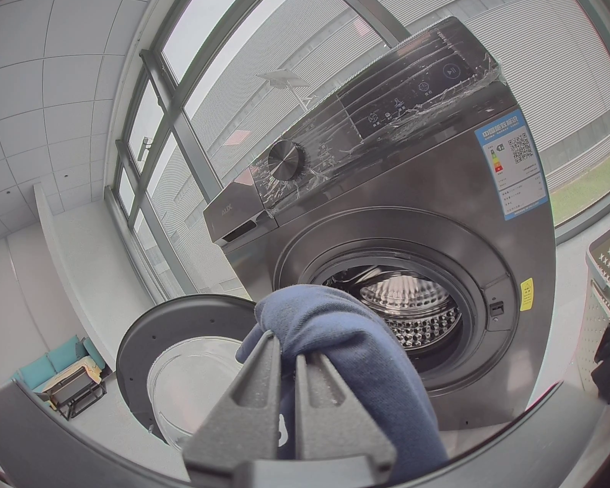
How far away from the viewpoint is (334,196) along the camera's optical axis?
0.882ft

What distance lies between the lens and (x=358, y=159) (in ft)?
0.745

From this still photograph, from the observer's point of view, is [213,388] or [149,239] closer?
[213,388]

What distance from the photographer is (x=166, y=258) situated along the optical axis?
2.258 metres

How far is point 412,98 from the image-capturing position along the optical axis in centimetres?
16.7

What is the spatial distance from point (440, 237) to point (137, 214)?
3695mm

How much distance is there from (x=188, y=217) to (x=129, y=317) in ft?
7.948

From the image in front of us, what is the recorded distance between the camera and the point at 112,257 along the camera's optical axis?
2.560 m

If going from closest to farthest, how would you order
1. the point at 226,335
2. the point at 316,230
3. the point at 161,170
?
1. the point at 316,230
2. the point at 226,335
3. the point at 161,170

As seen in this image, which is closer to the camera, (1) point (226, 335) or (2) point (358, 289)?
(1) point (226, 335)

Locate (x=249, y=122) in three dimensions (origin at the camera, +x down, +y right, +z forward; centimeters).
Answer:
(-77.6, -34.1, 110.0)

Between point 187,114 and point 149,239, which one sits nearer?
point 187,114

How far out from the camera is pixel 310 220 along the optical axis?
30.6 centimetres

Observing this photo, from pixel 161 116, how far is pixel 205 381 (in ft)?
7.207

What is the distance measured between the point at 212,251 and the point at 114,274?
2.494 metres

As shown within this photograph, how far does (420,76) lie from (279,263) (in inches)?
14.17

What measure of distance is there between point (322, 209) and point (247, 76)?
4.180ft

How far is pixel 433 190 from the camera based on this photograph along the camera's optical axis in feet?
0.683

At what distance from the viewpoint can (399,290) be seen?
61.0 centimetres

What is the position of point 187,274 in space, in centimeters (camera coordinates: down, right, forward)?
(42.1, -153.8, 235.5)

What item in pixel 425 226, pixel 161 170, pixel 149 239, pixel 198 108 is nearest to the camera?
pixel 425 226

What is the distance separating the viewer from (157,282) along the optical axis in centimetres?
294.8

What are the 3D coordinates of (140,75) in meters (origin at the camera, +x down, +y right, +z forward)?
(-1.826, -1.763, 1.264)
